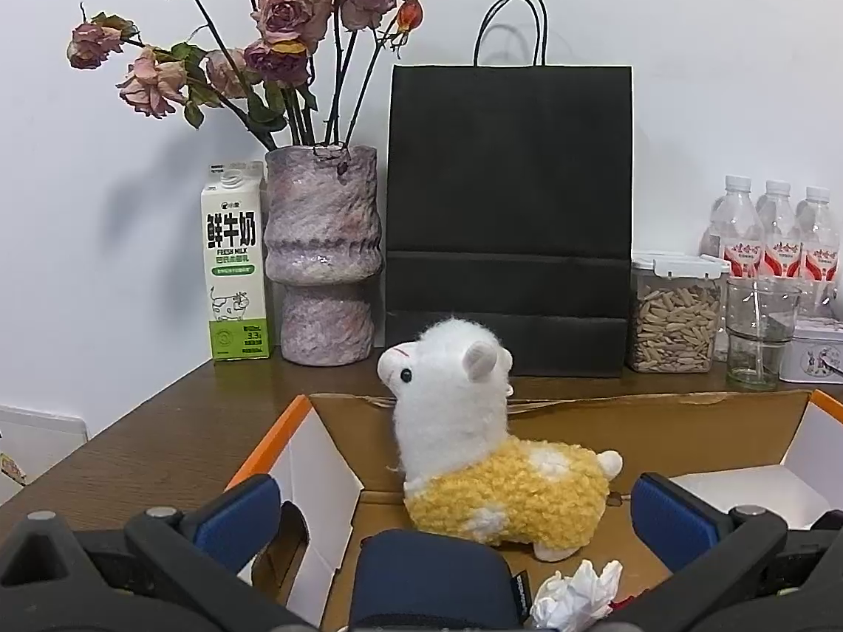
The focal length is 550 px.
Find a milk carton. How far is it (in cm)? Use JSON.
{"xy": [236, 269], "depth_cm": 60.0}
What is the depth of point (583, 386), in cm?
55.1
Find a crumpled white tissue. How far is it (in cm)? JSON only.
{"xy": [576, 591], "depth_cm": 18.8}
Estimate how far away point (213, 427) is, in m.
0.439
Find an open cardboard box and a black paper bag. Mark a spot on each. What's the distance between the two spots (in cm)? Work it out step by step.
Open cardboard box: at (284, 447), depth ≈ 26.1 cm
Black paper bag: at (510, 218), depth ≈ 55.1 cm
Gap across the image ≈ 22.6 cm
Depth gap = 55.1 - 26.1 = 29.0 cm
Distance = √(gap across the image² + depth gap²) = √(22.6² + 29.0²) = 36.8 cm
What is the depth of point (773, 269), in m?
0.591
